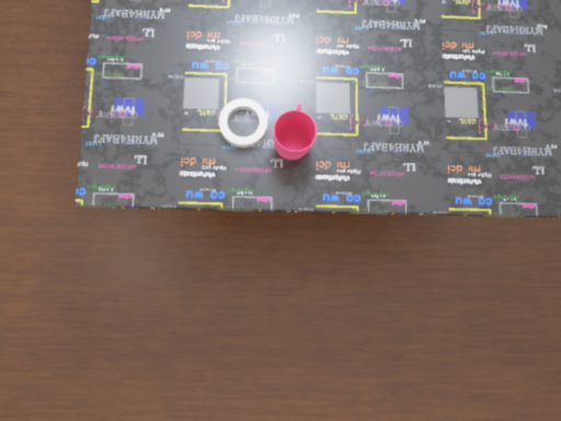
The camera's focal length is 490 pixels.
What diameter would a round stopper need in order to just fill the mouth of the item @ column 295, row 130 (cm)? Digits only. 9.0
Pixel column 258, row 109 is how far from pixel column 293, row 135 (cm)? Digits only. 10.1
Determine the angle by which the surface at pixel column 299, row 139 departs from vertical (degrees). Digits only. 89
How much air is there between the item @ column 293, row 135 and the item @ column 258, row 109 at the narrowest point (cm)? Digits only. 2.3
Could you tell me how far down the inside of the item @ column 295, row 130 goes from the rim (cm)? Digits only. 8.9
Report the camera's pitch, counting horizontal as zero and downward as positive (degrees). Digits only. 80
